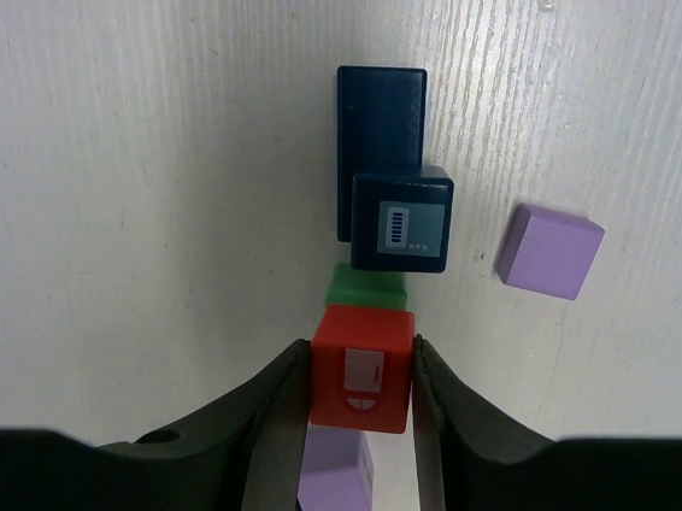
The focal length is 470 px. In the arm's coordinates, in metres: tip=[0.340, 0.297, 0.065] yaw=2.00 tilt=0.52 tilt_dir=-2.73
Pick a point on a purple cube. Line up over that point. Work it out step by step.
Purple cube: pixel (548, 247)
Where the gripper would land: (362, 348)
Gap right in the picture: about 0.068 m
Gap up in the picture: about 0.024 m
Picture right, in the arm's axes = (cos(yaw), sin(yaw)) = (cos(2.00), sin(2.00)) = (-0.416, 0.909)
Picture up, in the arm's axes = (-sin(yaw), cos(yaw)) = (-0.909, -0.416)
Move = gap right * picture right + gap up * picture up = 0.068 * (-0.416, 0.909) + 0.024 * (-0.909, -0.416) = (-0.050, 0.052) m
Target = tip + move = (0.340, 0.297) + (-0.050, 0.052) = (0.290, 0.349) m
Length of the move = sqrt((-0.050)^2 + 0.052^2) = 0.072 m
Lined up to begin with (within 0.02 m)? 0.072 >= 0.02, so no
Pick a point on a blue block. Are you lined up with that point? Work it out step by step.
Blue block: pixel (401, 207)
Where the gripper would land: (362, 348)
Gap right in the picture: about 0.012 m
Gap up in the picture: about 0.044 m
Picture right, in the arm's axes = (cos(yaw), sin(yaw)) = (cos(2.00), sin(2.00)) = (-0.416, 0.909)
Picture up, in the arm's axes = (-sin(yaw), cos(yaw)) = (-0.909, -0.416)
Move = gap right * picture right + gap up * picture up = 0.012 * (-0.416, 0.909) + 0.044 * (-0.909, -0.416) = (-0.045, -0.007) m
Target = tip + move = (0.340, 0.297) + (-0.045, -0.007) = (0.295, 0.290) m
Length of the move = sqrt((-0.045)^2 + (-0.007)^2) = 0.046 m
Lined up (within 0.02 m)? 0.046 >= 0.02, so no
